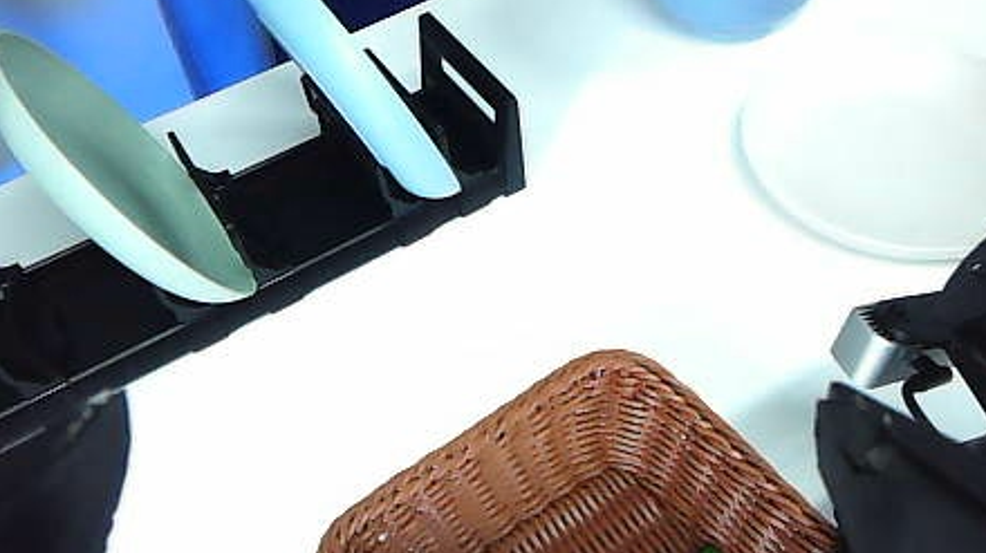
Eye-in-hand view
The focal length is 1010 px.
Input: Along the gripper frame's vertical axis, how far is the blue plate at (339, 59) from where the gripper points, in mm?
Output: Down by 38 mm
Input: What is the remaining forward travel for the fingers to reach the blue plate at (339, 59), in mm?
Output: Roughly 417 mm
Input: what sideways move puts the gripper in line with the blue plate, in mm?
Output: Left by 73 mm
